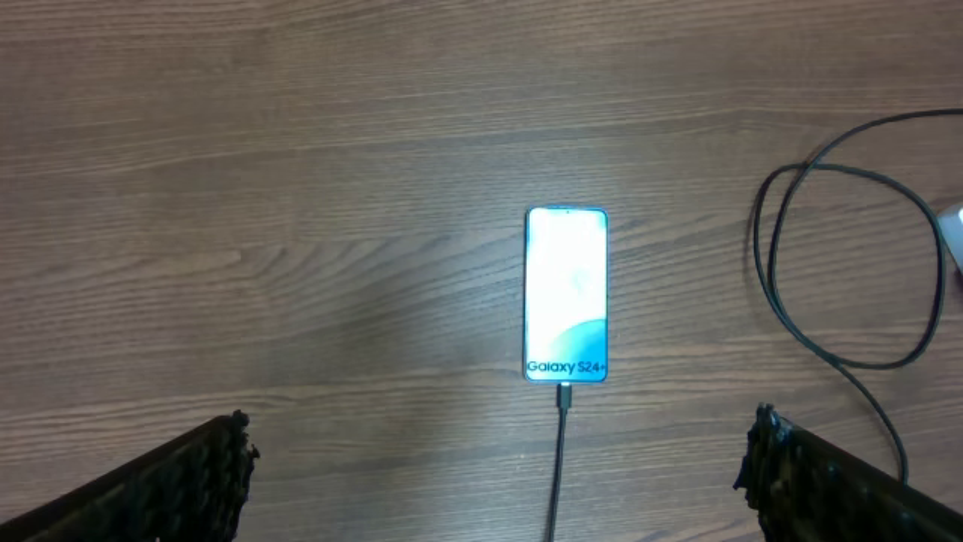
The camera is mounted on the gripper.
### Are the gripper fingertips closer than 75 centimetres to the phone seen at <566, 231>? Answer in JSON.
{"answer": true}

